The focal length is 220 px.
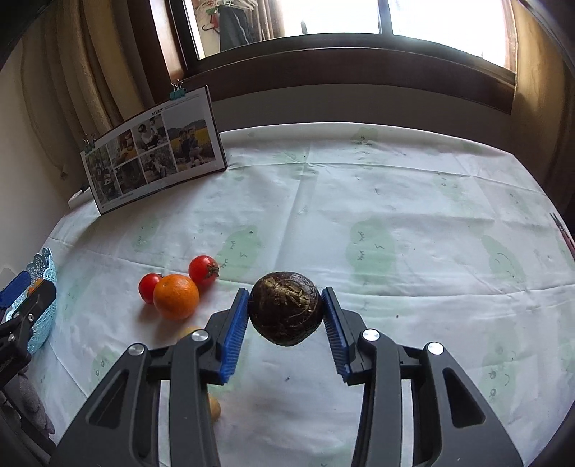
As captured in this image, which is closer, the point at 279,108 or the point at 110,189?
the point at 110,189

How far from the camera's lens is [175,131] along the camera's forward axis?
290 millimetres

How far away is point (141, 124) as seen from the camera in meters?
0.273

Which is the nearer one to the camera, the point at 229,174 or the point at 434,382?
the point at 434,382

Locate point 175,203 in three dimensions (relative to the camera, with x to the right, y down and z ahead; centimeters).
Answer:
(-16.0, -5.0, 29.1)

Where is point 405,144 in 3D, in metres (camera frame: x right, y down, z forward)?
(0.196, -0.154, 0.301)

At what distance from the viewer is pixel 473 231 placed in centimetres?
17.1

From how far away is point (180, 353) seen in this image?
0.063 metres

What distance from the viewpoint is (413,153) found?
11.04 inches

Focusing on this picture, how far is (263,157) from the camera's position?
0.329m

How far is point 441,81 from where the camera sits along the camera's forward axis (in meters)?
0.389

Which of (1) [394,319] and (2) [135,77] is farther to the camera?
(2) [135,77]

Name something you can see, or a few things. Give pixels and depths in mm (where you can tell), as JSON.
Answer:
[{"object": "basket", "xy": [45, 266]}, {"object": "tomatoes", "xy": [203, 270], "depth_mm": 175}]

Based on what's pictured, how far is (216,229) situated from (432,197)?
250 millimetres

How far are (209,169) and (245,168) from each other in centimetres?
6.4

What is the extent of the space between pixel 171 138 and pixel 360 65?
519mm

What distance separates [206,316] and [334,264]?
115 millimetres

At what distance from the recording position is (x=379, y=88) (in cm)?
47.1
